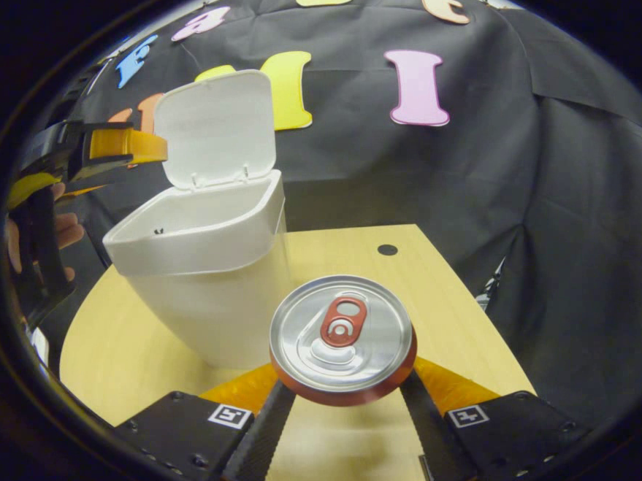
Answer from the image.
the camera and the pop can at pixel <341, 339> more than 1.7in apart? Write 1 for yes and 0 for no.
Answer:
1
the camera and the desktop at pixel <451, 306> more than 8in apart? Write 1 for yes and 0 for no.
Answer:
1
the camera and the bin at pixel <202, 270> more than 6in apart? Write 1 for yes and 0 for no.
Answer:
1
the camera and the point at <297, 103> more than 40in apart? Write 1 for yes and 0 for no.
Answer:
0
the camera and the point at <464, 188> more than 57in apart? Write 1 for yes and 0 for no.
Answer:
0
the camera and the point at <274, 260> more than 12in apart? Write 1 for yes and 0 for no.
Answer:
0
